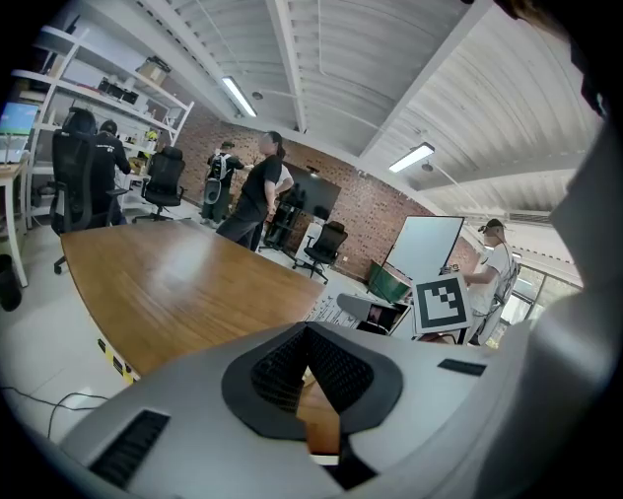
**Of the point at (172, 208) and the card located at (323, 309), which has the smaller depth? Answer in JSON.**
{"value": "card located at (323, 309)"}

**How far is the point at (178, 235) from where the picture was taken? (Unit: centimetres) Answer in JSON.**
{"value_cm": 48.3}

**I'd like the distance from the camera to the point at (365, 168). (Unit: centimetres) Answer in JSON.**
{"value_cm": 321.2}

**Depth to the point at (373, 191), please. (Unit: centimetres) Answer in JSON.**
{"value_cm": 333.9}

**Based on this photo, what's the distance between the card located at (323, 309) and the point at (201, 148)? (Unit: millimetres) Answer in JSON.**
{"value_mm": 5049}

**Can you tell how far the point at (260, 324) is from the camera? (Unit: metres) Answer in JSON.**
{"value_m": 0.328}

